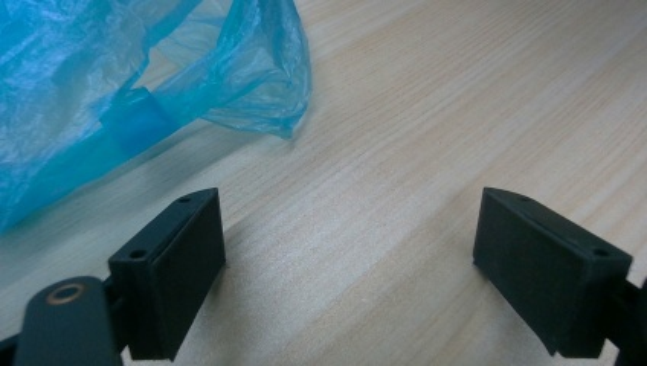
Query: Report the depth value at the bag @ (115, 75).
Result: 10.0 centimeters.
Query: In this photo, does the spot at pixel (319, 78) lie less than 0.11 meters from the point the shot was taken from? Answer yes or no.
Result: no
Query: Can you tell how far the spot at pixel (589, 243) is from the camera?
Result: Its depth is about 6.3 centimeters.
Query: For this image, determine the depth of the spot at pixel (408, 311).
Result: The camera is 9.8 centimeters from the spot at pixel (408, 311).
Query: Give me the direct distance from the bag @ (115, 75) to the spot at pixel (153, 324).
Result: Around 7.7 centimeters, point to point.
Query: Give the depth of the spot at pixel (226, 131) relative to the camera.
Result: 13.0 centimeters.
